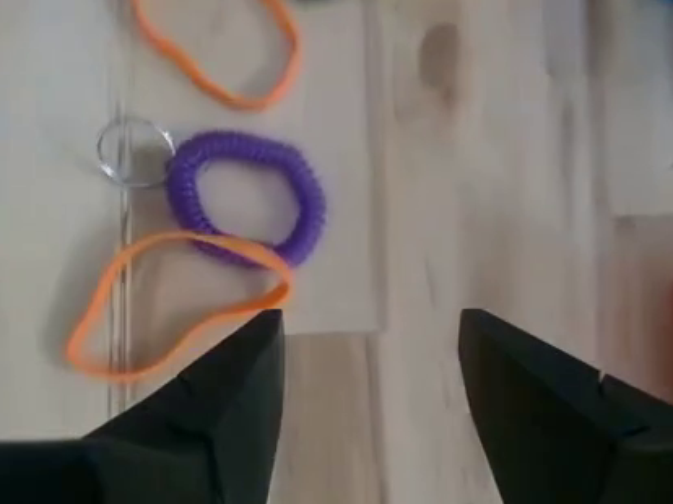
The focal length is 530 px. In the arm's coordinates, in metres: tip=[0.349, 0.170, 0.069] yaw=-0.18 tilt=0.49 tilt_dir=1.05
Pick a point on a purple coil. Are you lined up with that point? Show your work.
Purple coil: pixel (247, 200)
Going straight down, the gripper lands at: (324, 310)
Gap right in the image ~ -0.028 m
Gap up in the image ~ 0.038 m
Image right, in the arm's axes = (cos(yaw), sin(yaw)) = (cos(-0.18), sin(-0.18)) = (0.984, -0.179)
Image up, in the arm's axes = (-sin(yaw), cos(yaw)) = (0.179, 0.984)
Move = gap right * image right + gap up * image up = -0.028 * (0.984, -0.179) + 0.038 * (0.179, 0.984) = (-0.021, 0.042) m
New position = tip + move = (0.349, 0.170) + (-0.021, 0.042) = (0.328, 0.212) m
Distance to move = sqrt((-0.021)**2 + 0.042**2) = 0.047 m
Lined up (within 0.02 m)? 0.047 >= 0.02, so no
